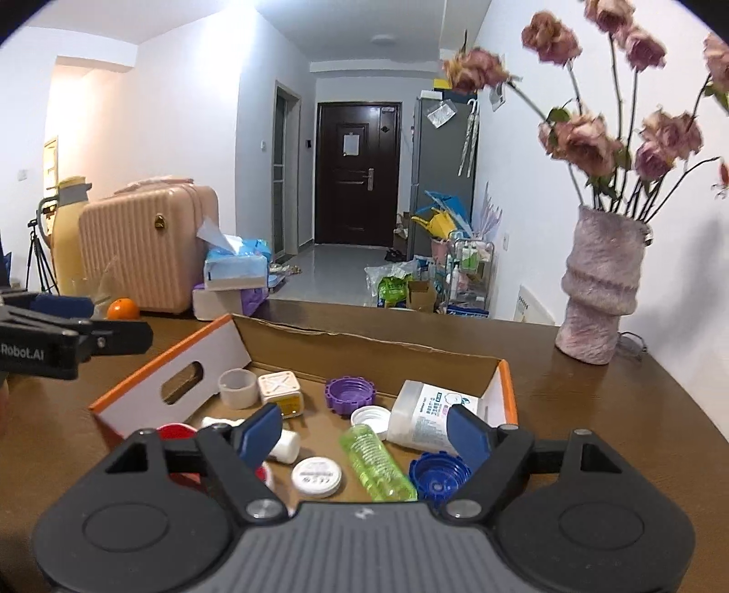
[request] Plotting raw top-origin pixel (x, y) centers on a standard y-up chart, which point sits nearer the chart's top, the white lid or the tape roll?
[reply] the white lid
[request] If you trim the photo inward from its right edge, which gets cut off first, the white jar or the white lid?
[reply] the white jar
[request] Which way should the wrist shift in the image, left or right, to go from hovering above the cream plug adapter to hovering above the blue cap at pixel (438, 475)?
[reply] right
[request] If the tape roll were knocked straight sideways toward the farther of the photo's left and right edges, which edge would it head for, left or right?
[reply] right
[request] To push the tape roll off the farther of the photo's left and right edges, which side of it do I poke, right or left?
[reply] left
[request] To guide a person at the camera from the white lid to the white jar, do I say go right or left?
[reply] right
